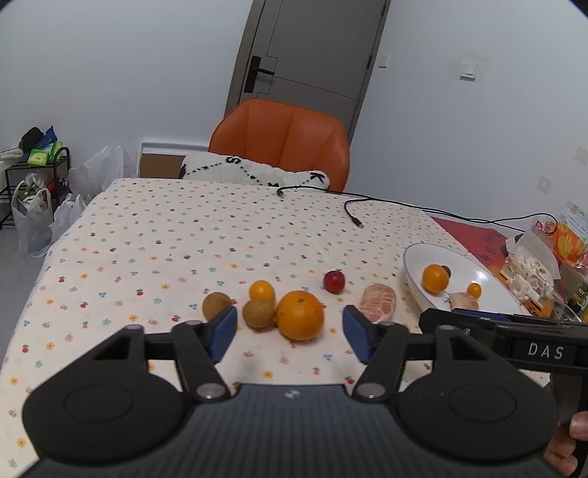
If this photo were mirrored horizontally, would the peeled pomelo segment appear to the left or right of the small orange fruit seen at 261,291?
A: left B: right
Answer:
A
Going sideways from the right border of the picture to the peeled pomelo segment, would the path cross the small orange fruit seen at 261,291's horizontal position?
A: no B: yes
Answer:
A
